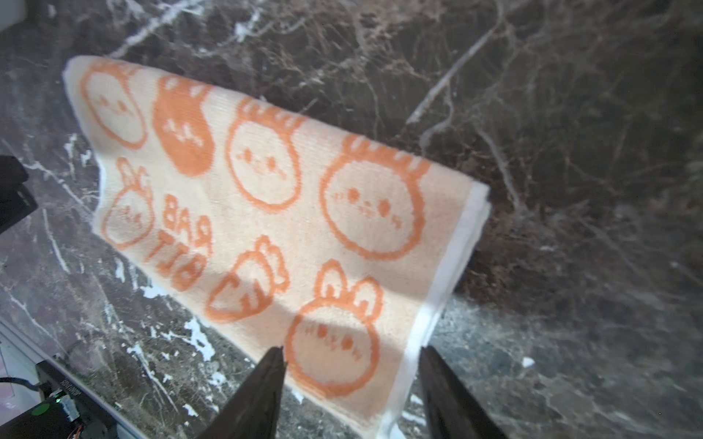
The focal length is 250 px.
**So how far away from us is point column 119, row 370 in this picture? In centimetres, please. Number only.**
29.1

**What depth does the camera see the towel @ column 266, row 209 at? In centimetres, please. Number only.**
13.2

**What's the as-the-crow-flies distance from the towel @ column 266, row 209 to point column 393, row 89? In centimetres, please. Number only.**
8.4

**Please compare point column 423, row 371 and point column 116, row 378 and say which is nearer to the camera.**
point column 423, row 371

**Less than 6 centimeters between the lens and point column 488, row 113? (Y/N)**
N.

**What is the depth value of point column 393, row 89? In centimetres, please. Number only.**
11.1

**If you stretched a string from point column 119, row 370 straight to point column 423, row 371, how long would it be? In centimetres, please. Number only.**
38.2

